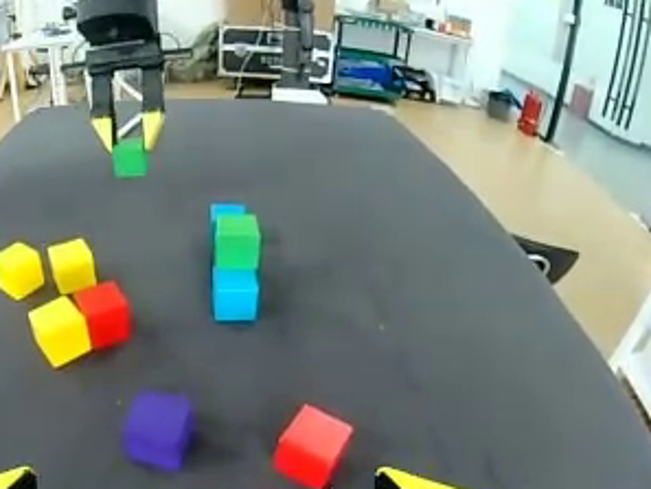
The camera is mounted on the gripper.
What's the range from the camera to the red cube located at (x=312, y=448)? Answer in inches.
8.3 inches

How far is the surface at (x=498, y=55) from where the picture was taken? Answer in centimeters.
455.4 centimeters

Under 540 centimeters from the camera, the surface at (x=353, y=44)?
Yep

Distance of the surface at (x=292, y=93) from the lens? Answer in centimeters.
263.2 centimeters

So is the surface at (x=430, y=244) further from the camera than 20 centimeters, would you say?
Yep

